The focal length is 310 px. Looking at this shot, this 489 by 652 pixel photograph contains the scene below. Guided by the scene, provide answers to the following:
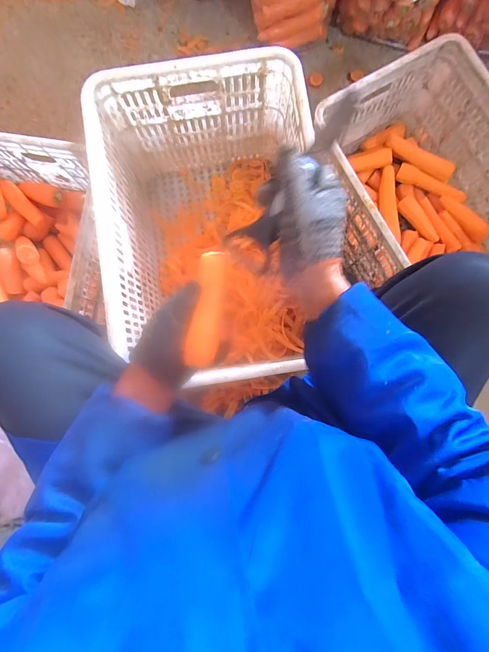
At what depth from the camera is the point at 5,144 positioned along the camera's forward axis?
66.8 cm

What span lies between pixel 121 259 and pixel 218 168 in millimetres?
466

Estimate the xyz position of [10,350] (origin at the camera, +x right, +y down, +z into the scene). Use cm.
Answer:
(-30.0, 3.1, 39.8)

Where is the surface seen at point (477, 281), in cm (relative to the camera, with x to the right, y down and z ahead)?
(26.8, -5.1, 35.7)

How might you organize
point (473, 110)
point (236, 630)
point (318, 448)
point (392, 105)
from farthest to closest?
point (392, 105)
point (473, 110)
point (318, 448)
point (236, 630)

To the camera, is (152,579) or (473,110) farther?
(473,110)

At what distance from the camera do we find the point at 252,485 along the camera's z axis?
0.24 metres

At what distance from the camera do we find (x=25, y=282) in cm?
79.4

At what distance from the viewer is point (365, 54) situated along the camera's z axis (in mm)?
949

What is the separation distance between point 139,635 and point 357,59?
1.33 m

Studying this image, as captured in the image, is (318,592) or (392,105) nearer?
(318,592)

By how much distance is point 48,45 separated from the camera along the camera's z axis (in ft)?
3.10

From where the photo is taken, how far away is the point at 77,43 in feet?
3.14

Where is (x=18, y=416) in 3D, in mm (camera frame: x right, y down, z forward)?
(-285, 114, 392)

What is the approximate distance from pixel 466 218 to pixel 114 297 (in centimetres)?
87.2

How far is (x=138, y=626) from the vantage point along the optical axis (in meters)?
0.17

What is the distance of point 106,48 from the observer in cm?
96.6

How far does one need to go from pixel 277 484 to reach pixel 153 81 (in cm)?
74.1

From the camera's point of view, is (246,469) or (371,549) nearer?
(371,549)

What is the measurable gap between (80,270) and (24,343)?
0.882 ft

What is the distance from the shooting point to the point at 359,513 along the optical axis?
0.620 ft

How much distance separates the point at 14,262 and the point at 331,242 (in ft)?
2.73

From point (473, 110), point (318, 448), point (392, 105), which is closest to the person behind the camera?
point (318, 448)
